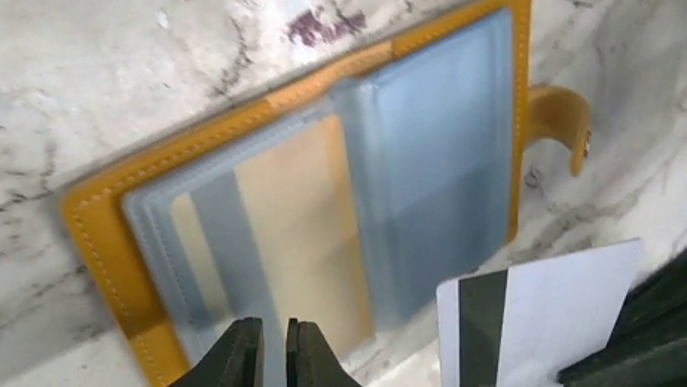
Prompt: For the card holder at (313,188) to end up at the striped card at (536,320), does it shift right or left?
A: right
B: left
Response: A

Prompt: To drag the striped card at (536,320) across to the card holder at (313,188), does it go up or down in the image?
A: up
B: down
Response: A

